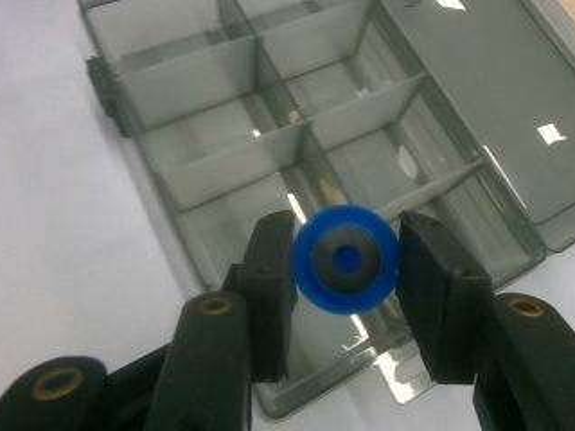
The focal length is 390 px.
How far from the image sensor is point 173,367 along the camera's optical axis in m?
0.054

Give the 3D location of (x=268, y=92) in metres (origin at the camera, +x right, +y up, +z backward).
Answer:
(-0.009, 0.061, -0.195)

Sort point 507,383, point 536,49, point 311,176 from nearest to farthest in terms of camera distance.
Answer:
1. point 507,383
2. point 311,176
3. point 536,49

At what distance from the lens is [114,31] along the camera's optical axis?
0.194 m

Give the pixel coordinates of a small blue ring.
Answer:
(345,259)

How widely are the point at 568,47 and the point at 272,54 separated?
7.55 inches

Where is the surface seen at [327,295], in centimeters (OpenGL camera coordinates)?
(0.9, -1.8, -8.9)

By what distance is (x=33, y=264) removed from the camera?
17.8 cm

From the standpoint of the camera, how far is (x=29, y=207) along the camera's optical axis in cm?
18.5

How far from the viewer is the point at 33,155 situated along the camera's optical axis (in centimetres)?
19.3

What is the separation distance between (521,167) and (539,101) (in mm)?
50

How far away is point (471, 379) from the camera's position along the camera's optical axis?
0.072 meters

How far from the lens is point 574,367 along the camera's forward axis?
0.051m

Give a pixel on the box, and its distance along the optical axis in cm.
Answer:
(207, 169), 16.1 cm

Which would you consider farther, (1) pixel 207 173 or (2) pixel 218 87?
(2) pixel 218 87

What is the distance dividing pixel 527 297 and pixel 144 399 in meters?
0.069

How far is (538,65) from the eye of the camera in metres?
0.232

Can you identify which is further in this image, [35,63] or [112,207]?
[35,63]

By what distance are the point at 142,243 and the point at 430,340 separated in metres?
0.146
